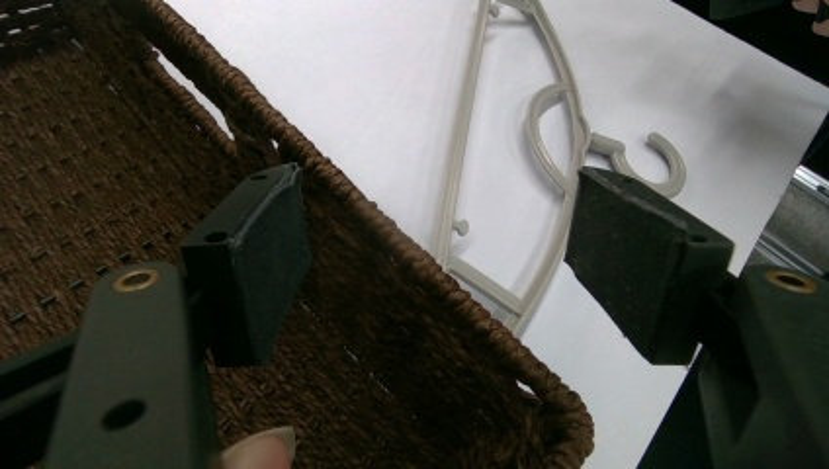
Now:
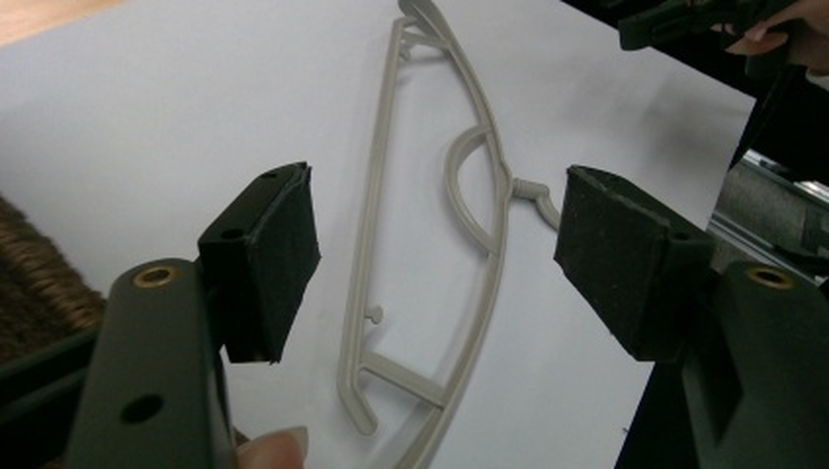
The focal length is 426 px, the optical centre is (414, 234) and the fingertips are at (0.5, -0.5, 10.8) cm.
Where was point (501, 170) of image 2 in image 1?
[579, 125]
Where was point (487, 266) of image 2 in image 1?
[562, 205]
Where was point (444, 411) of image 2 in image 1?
[521, 318]
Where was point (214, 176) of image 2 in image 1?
[313, 97]
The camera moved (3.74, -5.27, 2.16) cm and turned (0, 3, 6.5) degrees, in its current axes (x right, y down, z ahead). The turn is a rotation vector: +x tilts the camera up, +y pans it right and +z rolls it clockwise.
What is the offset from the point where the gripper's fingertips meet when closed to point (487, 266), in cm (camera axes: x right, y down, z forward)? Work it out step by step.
Same point in image 1: (562, 205)
Lens distortion: small
Without the rotation = (562, 205) rotated by (0, -3, -6.5) degrees = (533, 190)
Shift in y = 190 - 266 = -76 px
Pixels from centre = 190 - 234 = -44 px
Depth = (focal length × move down - pixels from centre × move ahead) / shift = (426 × (-5.27) - (-44) × 2.16) / (-76) = (-2245.02 - (-95.04)) / (-76) = -2149.98 / (-76) = 28.3 cm
Right of the camera = (x - centre x) × depth / focal length = (487 - 414) × 28.3 / 426 = 4.8 cm
Down from the camera = (y - centre y) × depth / focal length = (266 - 234) × 28.3 / 426 = 2.1 cm
Offset = (right, down, depth) - fingertips = (4.8, 2.1, 28.3) - (0.5, -0.5, 10.8) = (4.3, 2.6, 17.5) cm
Would closing now pinch that exact spot? no
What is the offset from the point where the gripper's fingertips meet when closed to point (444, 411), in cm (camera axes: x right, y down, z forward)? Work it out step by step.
Same point in image 1: (521, 318)
Lens distortion: small
Without the rotation = (521, 318) rotated by (0, -3, -6.5) degrees = (506, 306)
Shift in y = 306 - 411 = -105 px
Pixels from centre = 306 - 234 = 72 px
Depth = (focal length × move down - pixels from centre × move ahead) / shift = (426 × (-5.27) - 72 × 2.16) / (-105) = (-2245.02 - 155.52) / (-105) = -2400.54 / (-105) = 22.9 cm
Right of the camera = (x - centre x) × depth / focal length = (444 - 414) × 22.9 / 426 = 1.6 cm
Down from the camera = (y - centre y) × depth / focal length = (411 - 234) × 22.9 / 426 = 9.5 cm
Offset = (right, down, depth) - fingertips = (1.6, 9.5, 22.9) - (0.5, -0.5, 10.8) = (1.1, 10.0, 12.1) cm
Would closing now pinch that exact spot? no
